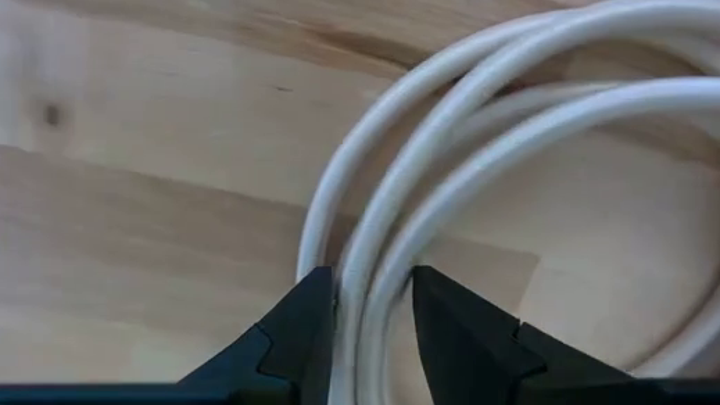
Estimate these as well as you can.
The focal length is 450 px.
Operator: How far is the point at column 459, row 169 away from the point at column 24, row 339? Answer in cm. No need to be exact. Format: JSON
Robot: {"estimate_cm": 12}
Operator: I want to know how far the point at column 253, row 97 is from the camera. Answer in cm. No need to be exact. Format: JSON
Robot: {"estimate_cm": 10}
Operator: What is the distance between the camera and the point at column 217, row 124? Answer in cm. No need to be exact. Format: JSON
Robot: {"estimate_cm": 10}
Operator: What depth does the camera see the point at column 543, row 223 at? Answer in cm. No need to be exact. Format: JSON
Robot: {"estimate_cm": 12}
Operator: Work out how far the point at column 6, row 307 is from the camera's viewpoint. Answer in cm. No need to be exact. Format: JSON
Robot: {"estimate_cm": 11}
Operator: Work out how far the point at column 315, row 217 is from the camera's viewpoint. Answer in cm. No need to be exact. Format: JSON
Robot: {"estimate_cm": 11}
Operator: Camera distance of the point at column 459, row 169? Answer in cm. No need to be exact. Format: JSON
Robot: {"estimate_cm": 11}
